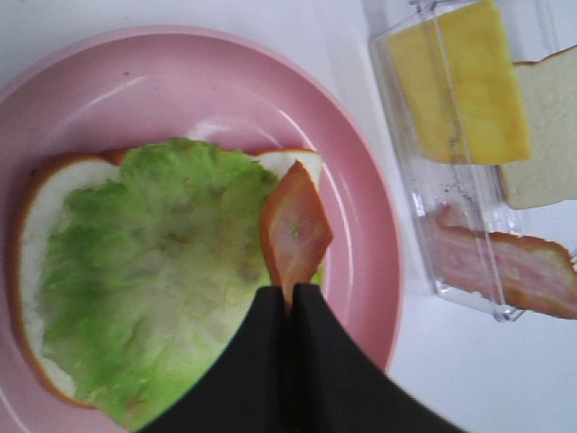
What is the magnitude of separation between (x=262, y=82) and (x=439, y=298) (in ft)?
0.658

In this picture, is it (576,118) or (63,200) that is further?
(576,118)

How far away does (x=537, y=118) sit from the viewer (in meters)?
0.325

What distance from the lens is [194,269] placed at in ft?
0.609

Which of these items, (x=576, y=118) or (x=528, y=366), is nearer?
(x=576, y=118)

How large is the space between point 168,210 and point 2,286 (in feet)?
0.205

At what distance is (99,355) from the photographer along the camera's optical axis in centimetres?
16.7

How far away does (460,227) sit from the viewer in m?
0.280

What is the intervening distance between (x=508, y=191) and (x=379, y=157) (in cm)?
12.8

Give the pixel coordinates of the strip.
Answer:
(294, 230)

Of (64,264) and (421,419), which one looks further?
(64,264)

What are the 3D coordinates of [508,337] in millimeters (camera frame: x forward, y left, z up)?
(376, -172, -95)

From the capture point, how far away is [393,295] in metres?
0.252

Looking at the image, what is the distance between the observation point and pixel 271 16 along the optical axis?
0.244 metres

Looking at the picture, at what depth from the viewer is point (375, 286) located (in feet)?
0.841

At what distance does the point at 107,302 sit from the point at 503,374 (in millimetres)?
321

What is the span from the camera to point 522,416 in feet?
1.271

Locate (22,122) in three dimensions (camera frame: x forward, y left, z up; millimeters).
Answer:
(163, 93, 33)
